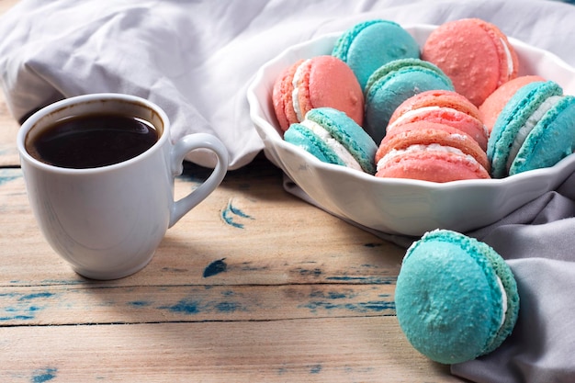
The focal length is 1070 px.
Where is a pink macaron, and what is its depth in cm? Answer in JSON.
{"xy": [430, 154], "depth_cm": 43.2}
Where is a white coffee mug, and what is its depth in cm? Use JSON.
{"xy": [113, 193], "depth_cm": 41.3}
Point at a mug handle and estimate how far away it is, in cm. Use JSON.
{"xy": [207, 184], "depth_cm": 45.6}
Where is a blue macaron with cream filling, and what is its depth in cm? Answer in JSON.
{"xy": [455, 297], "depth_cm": 39.1}
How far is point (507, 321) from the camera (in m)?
0.399
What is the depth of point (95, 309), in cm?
43.9
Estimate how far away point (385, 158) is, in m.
0.445
